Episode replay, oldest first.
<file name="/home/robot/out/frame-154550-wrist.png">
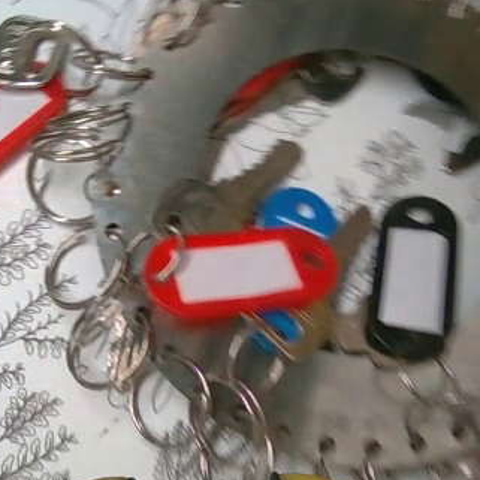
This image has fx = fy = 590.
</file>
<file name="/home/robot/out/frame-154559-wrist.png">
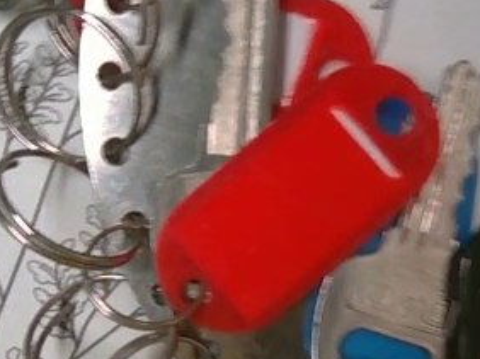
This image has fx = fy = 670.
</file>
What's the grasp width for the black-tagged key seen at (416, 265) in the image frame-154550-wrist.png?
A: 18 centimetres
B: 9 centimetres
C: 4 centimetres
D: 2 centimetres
D
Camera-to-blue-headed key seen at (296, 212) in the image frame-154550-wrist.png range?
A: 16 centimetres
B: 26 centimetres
A
